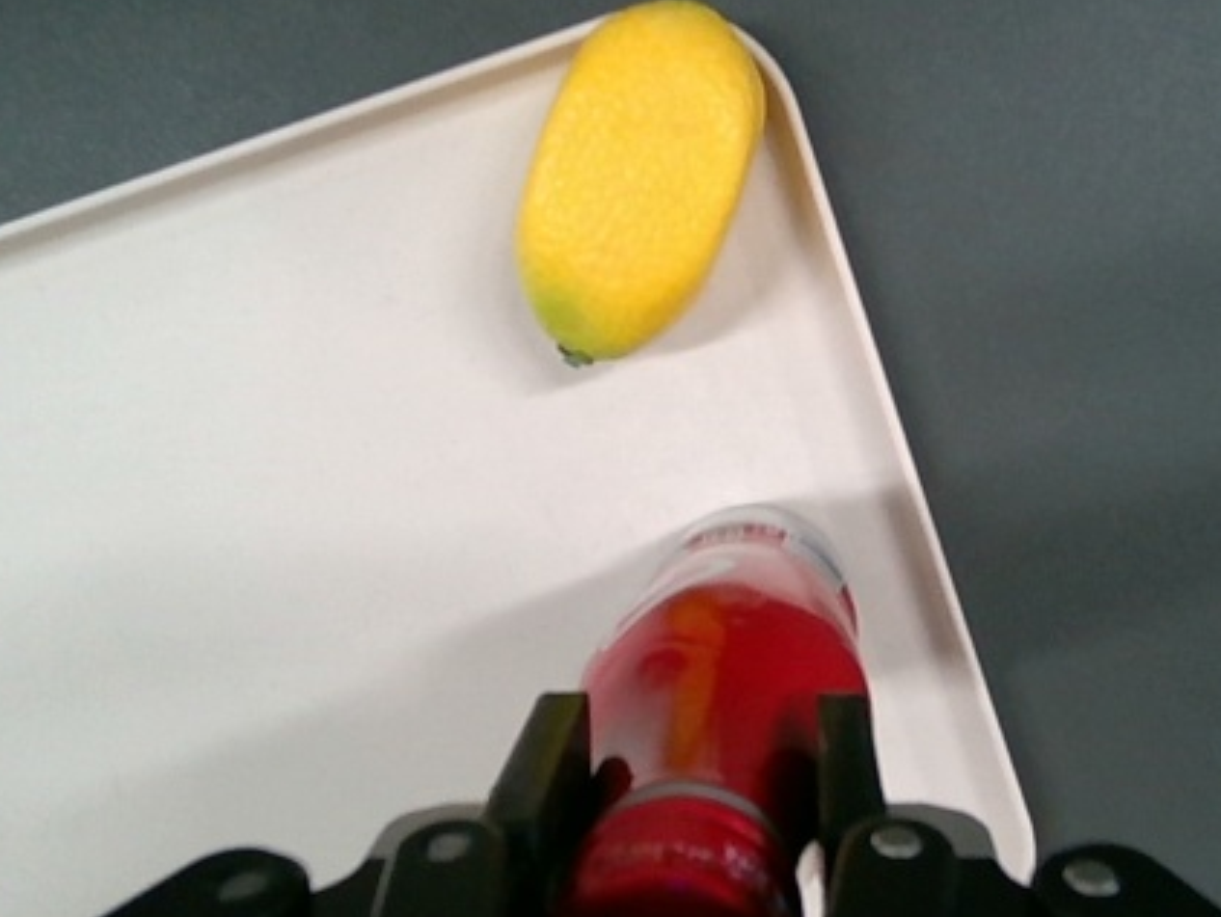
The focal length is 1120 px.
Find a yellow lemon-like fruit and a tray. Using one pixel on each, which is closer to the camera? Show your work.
Yellow lemon-like fruit: at (658, 111), depth: about 23.8 cm
Tray: at (227, 501), depth: about 28.9 cm
Compare the depths: 23.8 < 28.9
Answer: yellow lemon-like fruit
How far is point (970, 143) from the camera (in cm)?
28.9
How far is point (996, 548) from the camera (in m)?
0.301
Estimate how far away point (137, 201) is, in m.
0.279
